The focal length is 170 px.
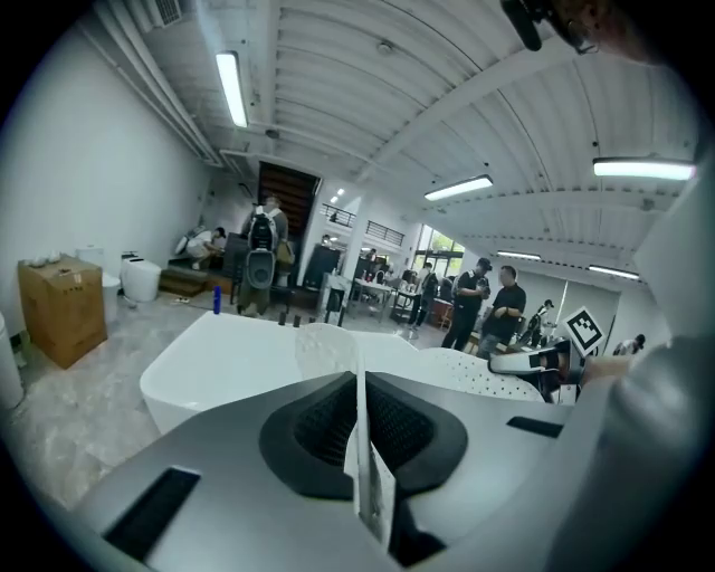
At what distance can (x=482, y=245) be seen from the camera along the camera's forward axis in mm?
4821

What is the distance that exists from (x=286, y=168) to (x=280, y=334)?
3.827 metres

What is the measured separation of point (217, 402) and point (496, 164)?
3414mm

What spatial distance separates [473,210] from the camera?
3204 mm

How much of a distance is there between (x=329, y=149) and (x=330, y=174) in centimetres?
57.1

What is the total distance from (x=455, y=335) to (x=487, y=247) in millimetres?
4055

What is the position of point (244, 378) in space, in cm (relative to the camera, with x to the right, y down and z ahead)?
(-43.8, 36.0, 54.2)

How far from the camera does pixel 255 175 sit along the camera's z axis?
11.958 ft

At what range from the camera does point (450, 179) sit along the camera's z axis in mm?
2469

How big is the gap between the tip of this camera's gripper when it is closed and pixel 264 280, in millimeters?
2195

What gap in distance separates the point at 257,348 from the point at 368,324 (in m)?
2.857

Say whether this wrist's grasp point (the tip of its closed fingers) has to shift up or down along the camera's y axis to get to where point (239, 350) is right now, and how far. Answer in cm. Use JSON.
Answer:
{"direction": "down", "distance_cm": 25.5}

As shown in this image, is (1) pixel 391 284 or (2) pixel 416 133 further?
(1) pixel 391 284

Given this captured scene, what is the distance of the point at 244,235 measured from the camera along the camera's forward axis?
6.423 ft

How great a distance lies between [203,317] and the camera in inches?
31.92

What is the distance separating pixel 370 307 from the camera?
4198 mm

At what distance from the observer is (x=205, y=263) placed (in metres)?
2.953

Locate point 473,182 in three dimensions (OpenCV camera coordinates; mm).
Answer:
(1633, -1453, 1874)

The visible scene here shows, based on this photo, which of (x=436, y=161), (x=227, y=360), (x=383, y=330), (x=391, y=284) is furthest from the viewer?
(x=391, y=284)

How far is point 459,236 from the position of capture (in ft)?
15.456

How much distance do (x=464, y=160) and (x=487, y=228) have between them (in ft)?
8.844

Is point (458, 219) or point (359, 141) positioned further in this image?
point (458, 219)

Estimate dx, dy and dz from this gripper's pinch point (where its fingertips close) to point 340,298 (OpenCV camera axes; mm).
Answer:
(-314, 185, 3059)

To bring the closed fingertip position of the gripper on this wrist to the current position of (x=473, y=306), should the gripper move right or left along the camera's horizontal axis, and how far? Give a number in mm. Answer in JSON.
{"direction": "right", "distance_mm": 1811}

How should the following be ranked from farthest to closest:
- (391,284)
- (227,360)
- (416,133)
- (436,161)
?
(391,284)
(436,161)
(416,133)
(227,360)

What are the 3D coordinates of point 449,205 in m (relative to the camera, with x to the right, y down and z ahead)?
(2.136, -1.866, 3.379)

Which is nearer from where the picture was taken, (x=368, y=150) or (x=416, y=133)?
(x=416, y=133)
